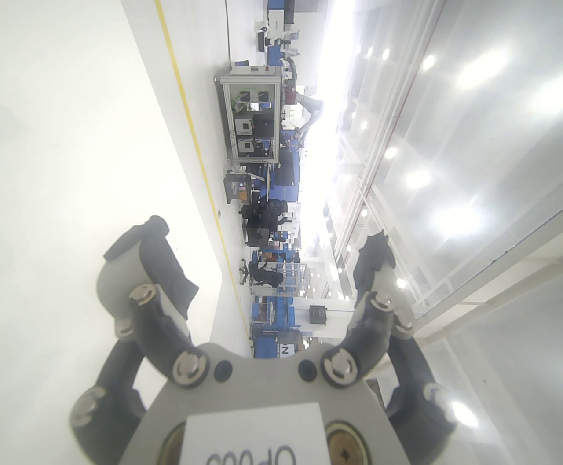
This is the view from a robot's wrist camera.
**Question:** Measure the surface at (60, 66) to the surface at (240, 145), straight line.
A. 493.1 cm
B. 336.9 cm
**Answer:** B

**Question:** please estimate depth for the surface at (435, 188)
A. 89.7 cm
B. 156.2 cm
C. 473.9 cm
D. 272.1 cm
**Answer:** C

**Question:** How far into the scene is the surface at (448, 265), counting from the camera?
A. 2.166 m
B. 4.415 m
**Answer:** B

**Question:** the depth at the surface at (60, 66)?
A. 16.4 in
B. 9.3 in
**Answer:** B

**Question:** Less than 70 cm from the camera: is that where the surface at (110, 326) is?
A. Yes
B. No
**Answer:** A

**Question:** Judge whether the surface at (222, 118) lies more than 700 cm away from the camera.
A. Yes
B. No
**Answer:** B

